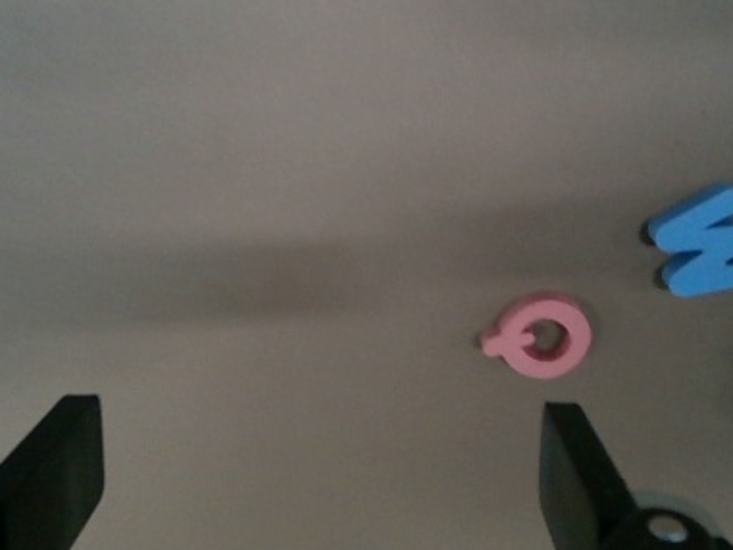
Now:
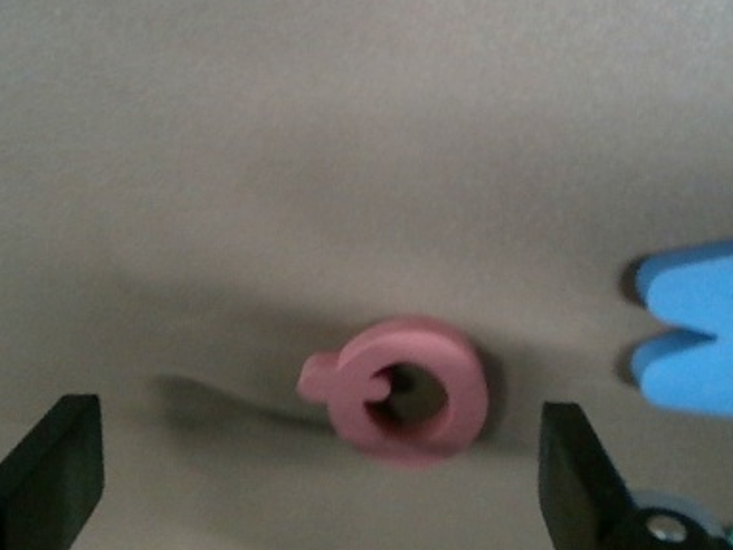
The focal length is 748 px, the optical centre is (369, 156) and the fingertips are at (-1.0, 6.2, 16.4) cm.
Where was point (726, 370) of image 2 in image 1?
[715, 265]
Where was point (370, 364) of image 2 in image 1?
[519, 326]
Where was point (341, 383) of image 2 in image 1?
[506, 342]
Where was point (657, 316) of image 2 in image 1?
[665, 250]
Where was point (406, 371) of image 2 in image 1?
[539, 323]
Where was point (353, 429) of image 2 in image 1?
[520, 364]
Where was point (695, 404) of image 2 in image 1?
[705, 289]
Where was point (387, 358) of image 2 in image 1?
[527, 320]
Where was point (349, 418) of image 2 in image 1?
[516, 358]
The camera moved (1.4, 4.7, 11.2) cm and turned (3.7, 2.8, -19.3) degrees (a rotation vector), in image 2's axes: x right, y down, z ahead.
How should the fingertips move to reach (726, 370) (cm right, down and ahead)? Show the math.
Same point in image 1: (715, 265)
Lens distortion: small
Corrected for the turn = (715, 265) rotated by (-3.7, -2.8, 19.3) degrees = (615, 414)
Disparity in x = 615 - 726 = -111 px
Pixels from centre = 615 - 369 = 246 px
Depth = (focal length * move right - pixels from centre * move ahead) / disparity = (748 * 1.4 - 246 * 11.2) / (-111) = (1047.2 - 2755.2) / (-111) = -1708 / (-111) = 15.4 cm
Right of the camera = (x - centre x) * depth / focal length = (726 - 369) * 15.4 / 748 = 7.4 cm
Down from the camera = (y - centre y) * depth / focal length = (370 - 156) * 15.4 / 748 = 4.4 cm
From the fingertips = (right, down, depth) - fingertips = (7.4, 4.4, 15.4) - (-1.0, 6.2, 16.4) = (8.4, -1.8, -1.0) cm
Between the fingers? no
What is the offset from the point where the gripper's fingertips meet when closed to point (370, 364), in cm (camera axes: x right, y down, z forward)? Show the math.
Same point in image 1: (519, 326)
Lens distortion: small
Corrected for the turn = (519, 326) rotated by (-3.7, -2.8, 19.3) degrees = (411, 410)
Disparity in y = 410 - 364 = 46 px
Pixels from centre = 410 - 156 = 254 px
Depth = (focal length * move down - pixels from centre * move ahead) / disparity = (748 * 4.7 - 254 * 11.2) / 46 = (3515.6 - 2844.8) / 46 = 670.8 / 46 = 14.6 cm
Right of the camera = (x - centre x) * depth / focal length = (370 - 369) * 14.6 / 748 = 0.0 cm
Down from the camera = (y - centre y) * depth / focal length = (364 - 156) * 14.6 / 748 = 4.1 cm
From the fingertips = (right, down, depth) - fingertips = (0.0, 4.1, 14.6) - (-1.0, 6.2, 16.4) = (1.0, -2.1, -1.8) cm
Between the fingers? no
